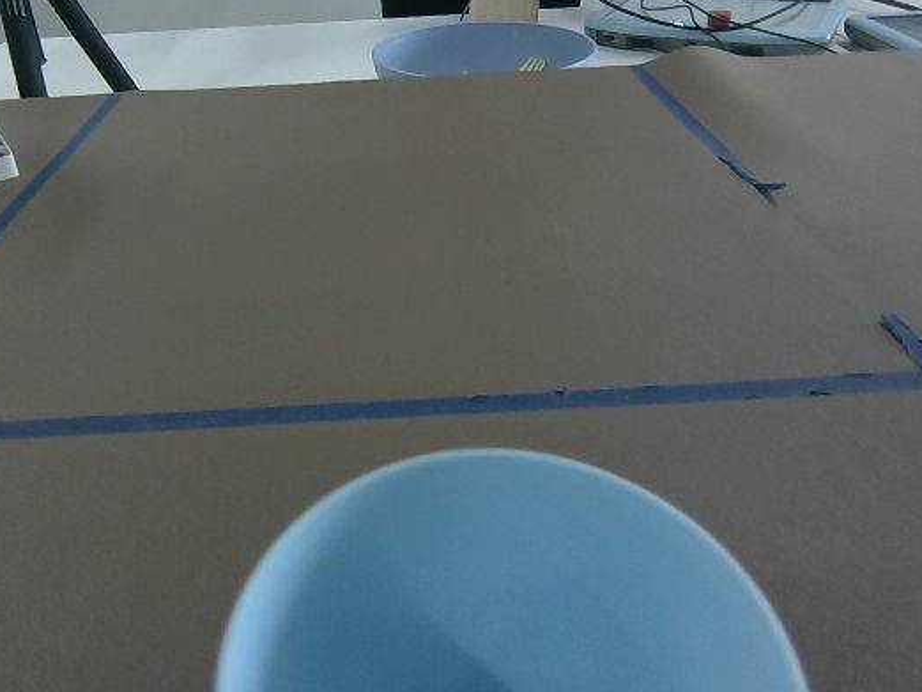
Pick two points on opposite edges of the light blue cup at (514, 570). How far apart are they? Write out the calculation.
Physical span ≈ 8.4 cm
Opposite edges: (255, 570), (744, 570)
Apparent span = 744 - 255 = 489 px
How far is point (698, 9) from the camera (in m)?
1.084
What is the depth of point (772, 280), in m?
0.354
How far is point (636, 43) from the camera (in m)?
1.054
